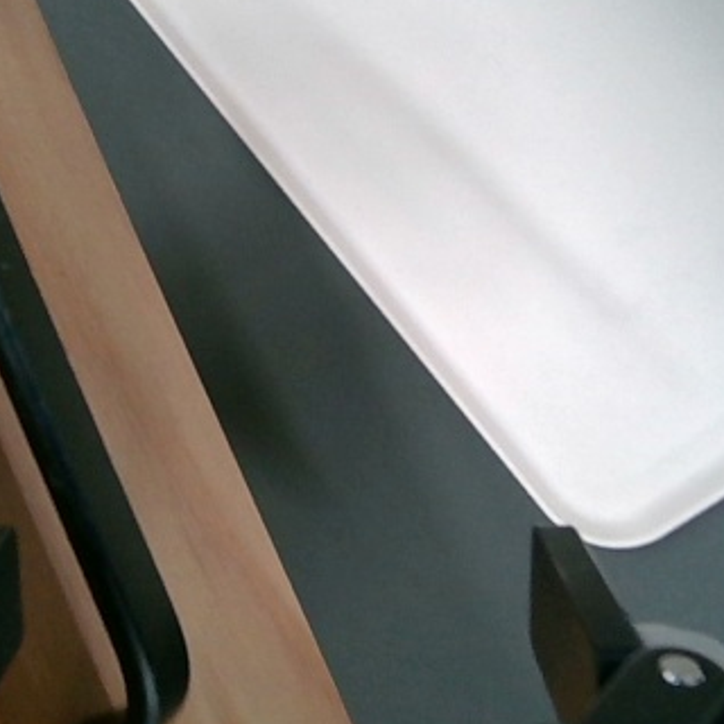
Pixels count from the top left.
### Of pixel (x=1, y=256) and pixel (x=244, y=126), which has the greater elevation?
pixel (x=1, y=256)

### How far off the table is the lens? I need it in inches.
roughly 15.4 in

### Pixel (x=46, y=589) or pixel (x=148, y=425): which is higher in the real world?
pixel (x=46, y=589)

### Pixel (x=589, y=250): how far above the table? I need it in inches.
roughly 0.0 in

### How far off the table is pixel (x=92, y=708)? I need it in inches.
roughly 9.9 in

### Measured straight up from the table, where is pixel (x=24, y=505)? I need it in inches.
roughly 9.5 in

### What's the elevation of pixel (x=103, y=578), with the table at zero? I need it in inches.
roughly 10.0 in

